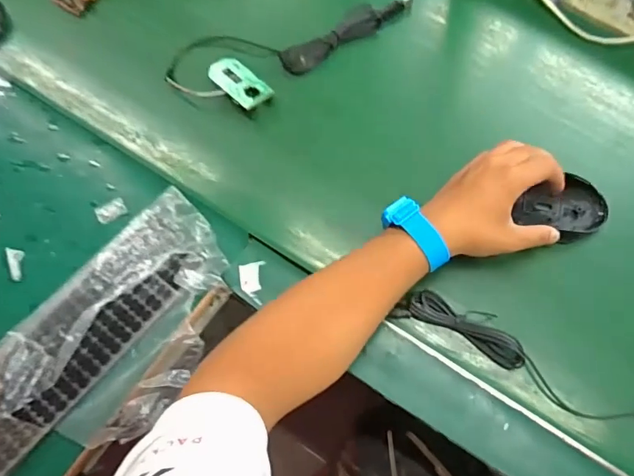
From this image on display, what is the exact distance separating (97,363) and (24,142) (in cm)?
23.8

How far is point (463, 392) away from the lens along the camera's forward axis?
384 millimetres

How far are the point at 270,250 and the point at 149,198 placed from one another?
130 millimetres

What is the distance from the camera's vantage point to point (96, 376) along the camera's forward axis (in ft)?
1.397

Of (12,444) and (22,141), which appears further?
(22,141)

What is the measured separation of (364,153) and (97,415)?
38.3cm

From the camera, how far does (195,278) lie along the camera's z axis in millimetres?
440

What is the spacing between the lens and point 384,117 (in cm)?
56.3

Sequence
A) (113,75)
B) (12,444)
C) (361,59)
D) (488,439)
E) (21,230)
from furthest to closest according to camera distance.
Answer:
(113,75) > (361,59) > (21,230) > (12,444) > (488,439)

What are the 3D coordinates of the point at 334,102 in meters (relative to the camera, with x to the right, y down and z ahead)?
(0.025, -0.152, 0.560)

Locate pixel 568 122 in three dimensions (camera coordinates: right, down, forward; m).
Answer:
(0.260, -0.119, 0.461)

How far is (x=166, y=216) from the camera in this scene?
470mm

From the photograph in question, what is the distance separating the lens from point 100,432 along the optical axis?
16.22 inches

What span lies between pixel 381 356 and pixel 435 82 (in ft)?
1.057

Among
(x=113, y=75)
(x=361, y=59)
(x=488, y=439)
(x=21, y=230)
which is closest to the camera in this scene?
(x=488, y=439)

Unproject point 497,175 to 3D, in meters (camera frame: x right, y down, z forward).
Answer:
(0.150, -0.051, 0.372)

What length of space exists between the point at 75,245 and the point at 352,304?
27.9 centimetres

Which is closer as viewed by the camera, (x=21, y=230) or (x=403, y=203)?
(x=403, y=203)

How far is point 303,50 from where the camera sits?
0.519 meters

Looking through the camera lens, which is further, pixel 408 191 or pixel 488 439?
pixel 408 191

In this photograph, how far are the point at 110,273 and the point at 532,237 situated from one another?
0.373 metres

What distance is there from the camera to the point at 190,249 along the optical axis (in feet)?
1.491

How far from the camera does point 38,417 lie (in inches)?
16.55
